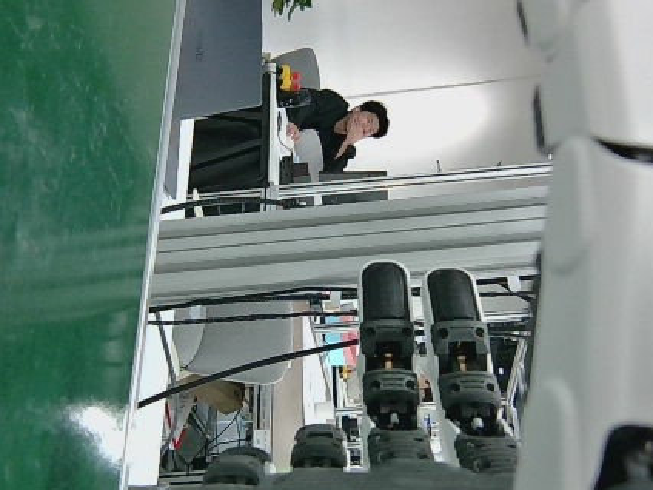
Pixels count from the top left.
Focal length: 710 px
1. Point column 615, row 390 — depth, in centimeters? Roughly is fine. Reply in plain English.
From the lens, point column 615, row 390 is about 9 cm away.
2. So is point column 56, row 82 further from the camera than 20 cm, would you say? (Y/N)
Y
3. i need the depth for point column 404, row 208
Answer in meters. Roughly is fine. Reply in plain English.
The camera sees point column 404, row 208 at a depth of 0.52 m.
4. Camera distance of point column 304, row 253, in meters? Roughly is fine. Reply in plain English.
The estimated depth of point column 304, row 253 from the camera is 0.51 m.
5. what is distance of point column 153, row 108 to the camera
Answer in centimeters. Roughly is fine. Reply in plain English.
The estimated depth of point column 153, row 108 from the camera is 38 cm.
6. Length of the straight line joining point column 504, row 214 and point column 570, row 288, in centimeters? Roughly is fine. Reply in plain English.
A string stretched from point column 504, row 214 to point column 570, row 288 would measure 42 cm.
